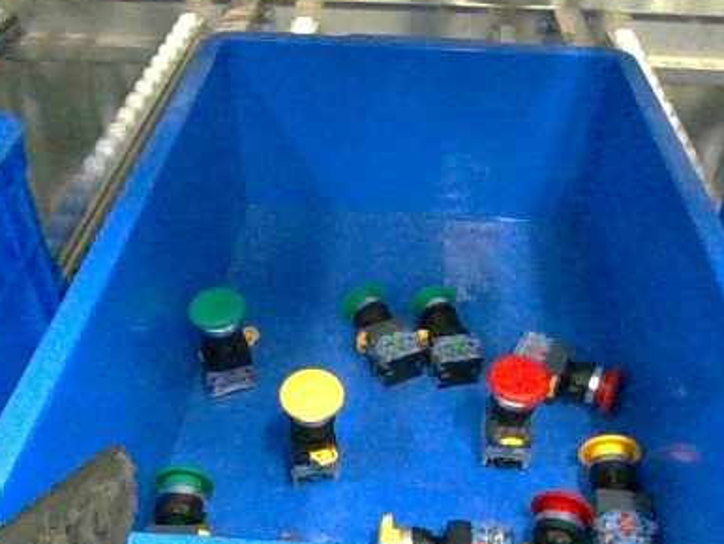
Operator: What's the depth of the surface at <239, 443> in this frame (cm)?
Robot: 50.7 cm.
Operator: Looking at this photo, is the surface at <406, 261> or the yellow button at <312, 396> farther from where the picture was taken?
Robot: The surface at <406, 261>.
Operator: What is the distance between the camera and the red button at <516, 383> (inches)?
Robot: 18.6 in.
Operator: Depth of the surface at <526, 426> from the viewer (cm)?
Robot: 48.7 cm.
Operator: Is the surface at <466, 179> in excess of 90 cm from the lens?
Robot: No.
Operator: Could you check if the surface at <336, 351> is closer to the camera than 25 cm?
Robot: No.
